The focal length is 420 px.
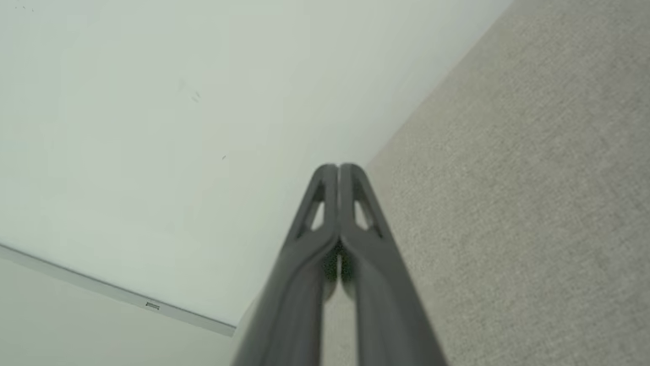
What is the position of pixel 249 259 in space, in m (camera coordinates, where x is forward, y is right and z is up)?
(1.007, -0.179, -0.182)

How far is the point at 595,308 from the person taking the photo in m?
0.182

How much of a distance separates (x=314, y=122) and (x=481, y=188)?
47.5 centimetres

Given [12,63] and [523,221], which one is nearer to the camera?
[523,221]

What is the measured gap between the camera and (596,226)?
195mm

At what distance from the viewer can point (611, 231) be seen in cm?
18.7

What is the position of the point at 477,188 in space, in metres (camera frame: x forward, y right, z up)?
(0.287, 0.106, -0.003)

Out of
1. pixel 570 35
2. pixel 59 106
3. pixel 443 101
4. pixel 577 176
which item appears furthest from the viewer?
pixel 59 106

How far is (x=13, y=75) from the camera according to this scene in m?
0.699

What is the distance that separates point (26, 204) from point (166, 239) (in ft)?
0.949

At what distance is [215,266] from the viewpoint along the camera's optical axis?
104.4 centimetres

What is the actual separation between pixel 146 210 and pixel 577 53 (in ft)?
2.916

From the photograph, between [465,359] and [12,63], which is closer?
[465,359]

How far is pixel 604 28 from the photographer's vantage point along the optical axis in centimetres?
23.9

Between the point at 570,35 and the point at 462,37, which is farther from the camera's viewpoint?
the point at 462,37

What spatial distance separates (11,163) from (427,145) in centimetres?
81.7

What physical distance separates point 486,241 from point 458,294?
0.123 feet

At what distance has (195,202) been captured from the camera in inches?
35.16

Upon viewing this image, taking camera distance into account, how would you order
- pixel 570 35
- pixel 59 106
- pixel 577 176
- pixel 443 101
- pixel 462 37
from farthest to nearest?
pixel 59 106 > pixel 462 37 > pixel 443 101 > pixel 570 35 > pixel 577 176

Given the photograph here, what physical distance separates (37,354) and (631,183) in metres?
1.028

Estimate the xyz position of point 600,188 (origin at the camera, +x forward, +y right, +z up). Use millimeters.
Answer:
(200, 137, -3)

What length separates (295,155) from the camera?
0.777 m

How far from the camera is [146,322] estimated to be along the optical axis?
1184 mm
